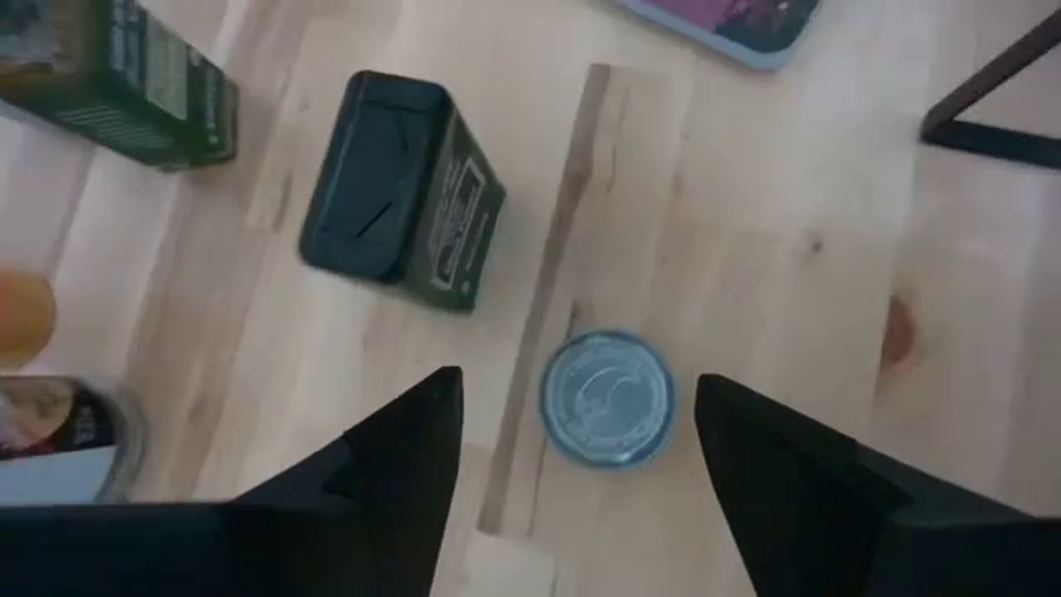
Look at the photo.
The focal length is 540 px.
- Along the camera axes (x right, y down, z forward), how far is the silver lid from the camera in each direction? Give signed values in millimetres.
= 26, 35, 196
